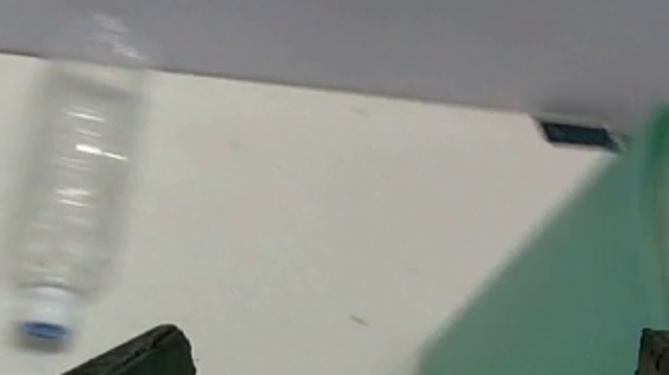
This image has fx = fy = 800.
### In the sentence 'the bottle seen at x=84, y=121 is ___ than the white cap seen at x=49, y=308', which word makes the sentence false, smaller or bigger? Return JSON.
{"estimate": "smaller"}

### Which half of a mirrored copy of this photo contains the white cap seen at x=49, y=308, right or left? Return JSON.
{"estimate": "right"}

### If the photo is rotated 90 degrees clockwise, which ends up farther right: the white cap seen at x=49, y=308 or the bottle seen at x=84, y=121? Return JSON.
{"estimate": "the bottle"}

### To slide the bottle seen at x=84, y=121 to the horizontal centre of the photo, which way should it move, left or right? Return JSON.
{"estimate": "right"}

